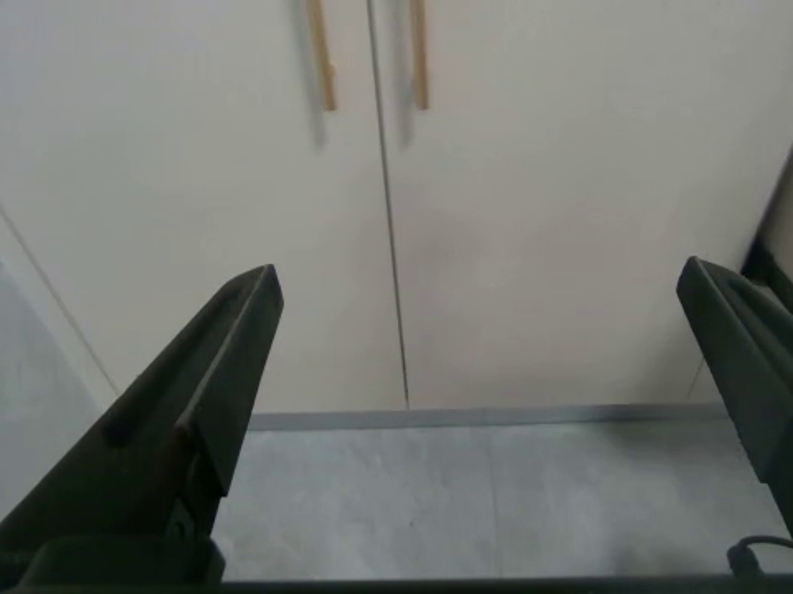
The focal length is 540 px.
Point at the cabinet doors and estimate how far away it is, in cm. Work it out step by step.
Position in the image: (575, 215)
Edge pixels: (392, 204), (765, 204)
Size in pixels = 765 - 392 = 373 px
Real size ~ 39.0 cm
Distance = focal length * real size / size in pixels = 540 * 39.0 / 373 = 56.5 cm
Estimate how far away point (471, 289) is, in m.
0.620
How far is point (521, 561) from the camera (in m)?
0.711
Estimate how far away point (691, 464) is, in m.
0.813
